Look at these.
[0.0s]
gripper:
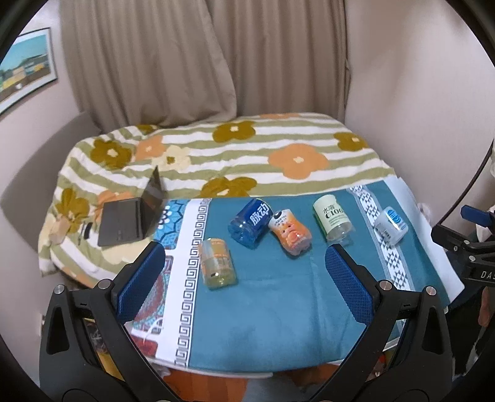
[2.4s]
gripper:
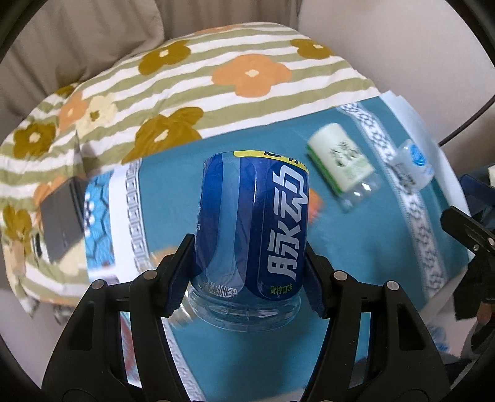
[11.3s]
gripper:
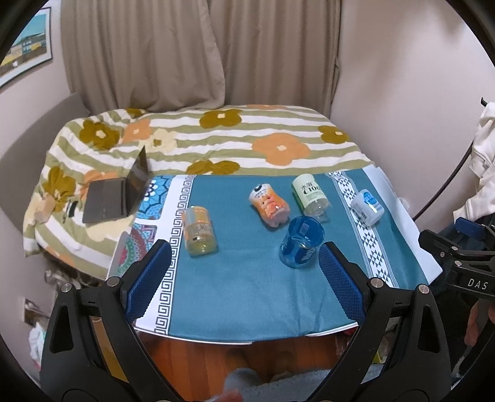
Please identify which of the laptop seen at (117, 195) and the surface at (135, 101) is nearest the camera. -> The laptop seen at (117, 195) is closest.
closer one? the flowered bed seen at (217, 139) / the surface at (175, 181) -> It looks like the surface at (175, 181) is nearer.
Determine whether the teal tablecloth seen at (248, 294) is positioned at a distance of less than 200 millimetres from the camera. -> no
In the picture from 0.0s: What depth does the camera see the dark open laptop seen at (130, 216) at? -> Close to 733 millimetres.
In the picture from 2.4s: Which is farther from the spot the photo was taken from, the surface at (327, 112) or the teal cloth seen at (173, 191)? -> The surface at (327, 112), by depth.
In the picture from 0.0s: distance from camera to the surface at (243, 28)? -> It's 957 millimetres away.
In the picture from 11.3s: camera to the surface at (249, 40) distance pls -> Estimated at 1071 millimetres.
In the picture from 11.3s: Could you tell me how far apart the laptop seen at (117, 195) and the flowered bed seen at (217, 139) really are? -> Roughly 582 millimetres.
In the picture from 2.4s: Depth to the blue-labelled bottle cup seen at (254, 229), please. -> That's 79 millimetres.
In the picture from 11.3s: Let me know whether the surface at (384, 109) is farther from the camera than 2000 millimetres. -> no
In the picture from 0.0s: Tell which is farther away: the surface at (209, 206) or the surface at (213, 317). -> I think the surface at (209, 206).
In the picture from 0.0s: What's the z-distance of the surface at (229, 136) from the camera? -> Looks like 1094 millimetres.
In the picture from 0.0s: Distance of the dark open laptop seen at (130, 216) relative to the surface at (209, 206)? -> Straight line: 500 millimetres.
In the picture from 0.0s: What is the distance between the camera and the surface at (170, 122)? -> Maybe 1419 millimetres.
